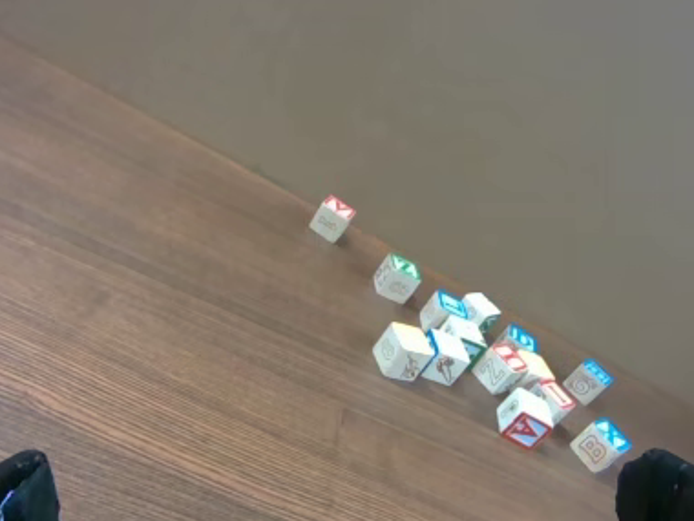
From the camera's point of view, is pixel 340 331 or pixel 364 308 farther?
pixel 364 308

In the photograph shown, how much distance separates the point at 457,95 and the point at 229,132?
9.08 inches

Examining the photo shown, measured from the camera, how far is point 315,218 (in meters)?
0.571

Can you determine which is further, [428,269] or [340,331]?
[428,269]

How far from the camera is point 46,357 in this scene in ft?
0.974

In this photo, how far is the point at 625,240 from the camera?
0.629 m

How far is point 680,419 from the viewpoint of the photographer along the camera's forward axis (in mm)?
663

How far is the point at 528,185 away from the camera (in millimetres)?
610

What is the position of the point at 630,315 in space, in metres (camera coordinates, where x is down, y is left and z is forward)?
(0.062, -0.323, 0.670)

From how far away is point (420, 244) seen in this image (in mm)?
649

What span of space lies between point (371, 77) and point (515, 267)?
0.258 meters

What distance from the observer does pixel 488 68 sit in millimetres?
559

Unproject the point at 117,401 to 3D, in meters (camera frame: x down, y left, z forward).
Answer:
(0.071, 0.116, 0.297)

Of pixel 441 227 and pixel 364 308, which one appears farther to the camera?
pixel 441 227

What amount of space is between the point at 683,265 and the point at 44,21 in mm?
698

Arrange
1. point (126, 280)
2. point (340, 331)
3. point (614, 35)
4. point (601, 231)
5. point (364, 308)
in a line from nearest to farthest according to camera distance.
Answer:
point (126, 280)
point (340, 331)
point (364, 308)
point (614, 35)
point (601, 231)

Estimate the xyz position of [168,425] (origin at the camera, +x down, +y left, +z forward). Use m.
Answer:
(0.084, 0.091, 0.302)

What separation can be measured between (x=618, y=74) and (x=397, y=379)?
14.05 inches

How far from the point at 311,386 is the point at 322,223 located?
0.720 ft

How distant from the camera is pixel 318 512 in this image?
30.6 centimetres

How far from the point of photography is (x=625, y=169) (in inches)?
23.39

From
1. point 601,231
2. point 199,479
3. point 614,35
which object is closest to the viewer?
point 199,479

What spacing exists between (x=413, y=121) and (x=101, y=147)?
289mm
